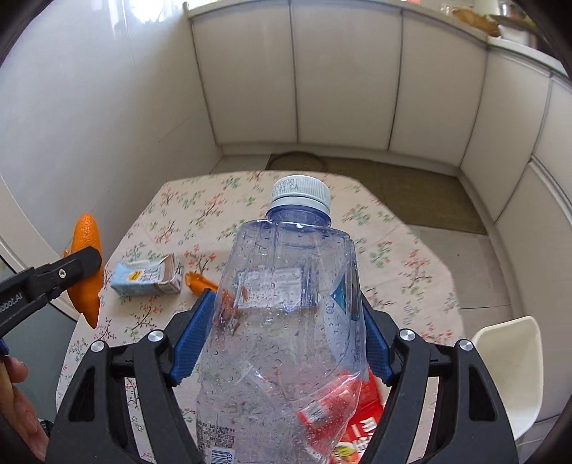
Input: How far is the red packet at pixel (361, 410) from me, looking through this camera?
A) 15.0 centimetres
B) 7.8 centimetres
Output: A
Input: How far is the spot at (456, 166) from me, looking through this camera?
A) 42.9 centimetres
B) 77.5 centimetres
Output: B
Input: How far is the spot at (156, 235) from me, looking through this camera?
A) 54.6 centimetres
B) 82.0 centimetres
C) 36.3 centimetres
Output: C
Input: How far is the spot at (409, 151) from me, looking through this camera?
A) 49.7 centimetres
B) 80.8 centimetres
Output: B
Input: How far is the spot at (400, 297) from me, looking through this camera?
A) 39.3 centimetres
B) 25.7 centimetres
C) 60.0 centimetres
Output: B
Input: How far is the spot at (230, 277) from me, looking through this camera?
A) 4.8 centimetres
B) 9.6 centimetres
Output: B
